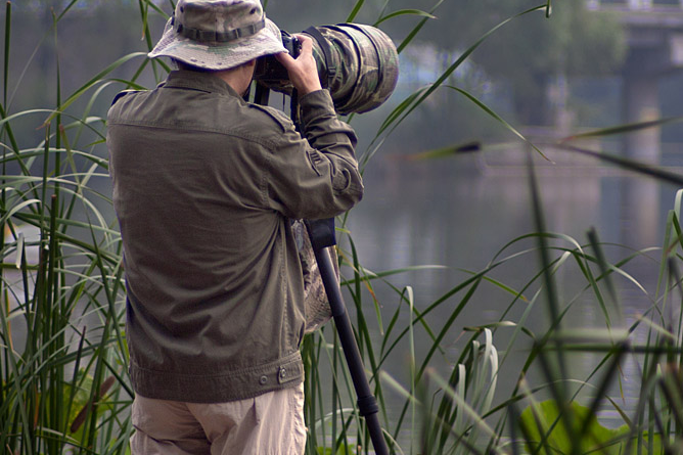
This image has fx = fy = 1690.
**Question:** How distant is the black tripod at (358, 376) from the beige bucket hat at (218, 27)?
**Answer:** About 2.6 feet.

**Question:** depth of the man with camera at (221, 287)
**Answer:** About 11.4 feet.

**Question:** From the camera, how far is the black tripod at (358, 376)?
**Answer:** About 12.0 feet.

